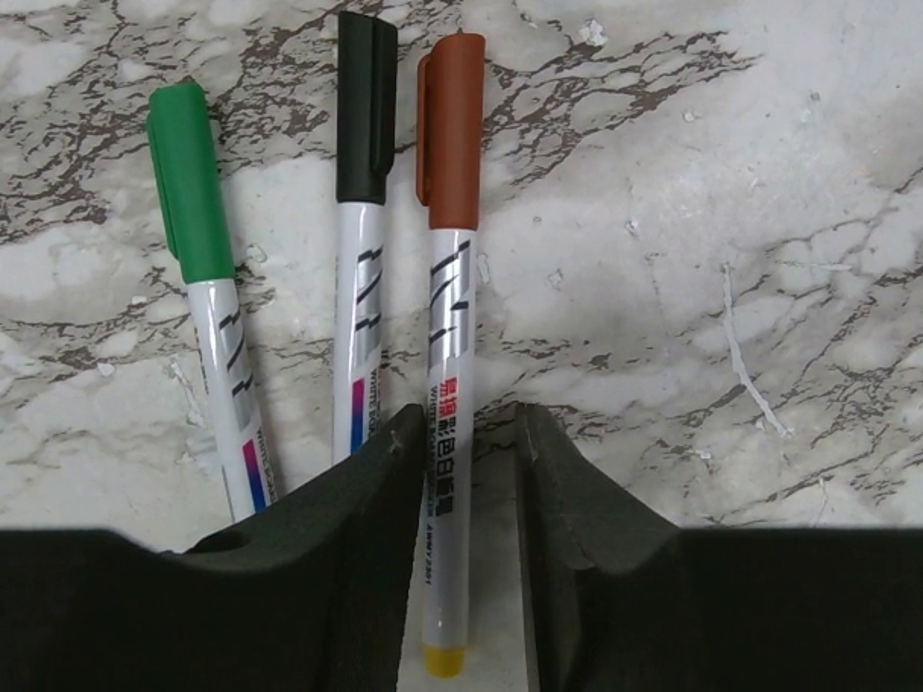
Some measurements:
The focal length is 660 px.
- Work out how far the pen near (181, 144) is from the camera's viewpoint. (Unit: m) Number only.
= 0.139
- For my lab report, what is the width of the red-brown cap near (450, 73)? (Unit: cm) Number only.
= 1.4
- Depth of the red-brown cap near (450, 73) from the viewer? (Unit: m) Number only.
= 0.138
